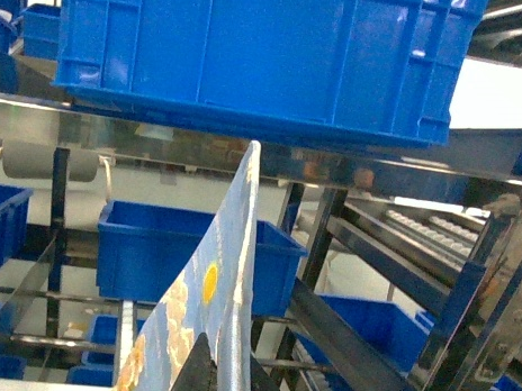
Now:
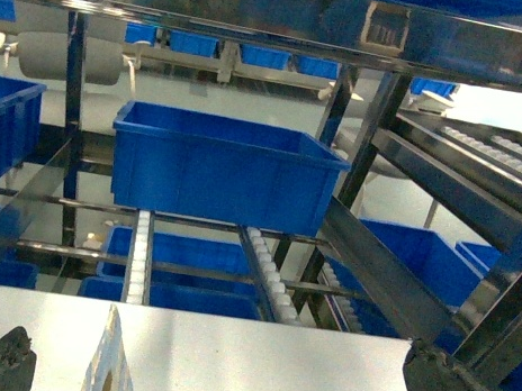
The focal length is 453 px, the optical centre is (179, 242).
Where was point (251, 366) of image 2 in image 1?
out of view
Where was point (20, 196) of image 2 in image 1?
[17, 293]
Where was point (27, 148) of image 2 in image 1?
[15, 247]
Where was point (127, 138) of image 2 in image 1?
[110, 237]
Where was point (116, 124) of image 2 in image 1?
[100, 225]
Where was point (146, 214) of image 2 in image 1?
[130, 304]
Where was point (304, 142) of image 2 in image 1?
[267, 231]
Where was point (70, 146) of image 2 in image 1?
[55, 243]
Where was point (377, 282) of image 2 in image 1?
[342, 356]
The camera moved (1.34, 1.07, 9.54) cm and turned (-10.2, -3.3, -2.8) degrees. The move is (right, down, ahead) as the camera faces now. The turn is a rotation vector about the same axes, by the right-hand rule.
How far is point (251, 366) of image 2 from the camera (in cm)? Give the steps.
In image 1: out of view, so can't triangulate
Depth by eye ≈ 48.2 cm
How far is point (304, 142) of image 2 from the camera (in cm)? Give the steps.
In image 1: (267, 231)
Lens distortion: small
Without the rotation = (267, 231) rotated by (10.2, 3.3, 2.8) degrees = (299, 154)
Disparity in y = 154 - 142 = 12 px
Pixels from centre = 154 - 242 = -88 px
Depth = (focal length · move down - pixels from centre · move ahead) / disparity = (453 · 1.07 - (-88) · 9.54) / 12 = (484.71 - (-839.52)) / 12 = 1324.23 / 12 = 110.4 cm
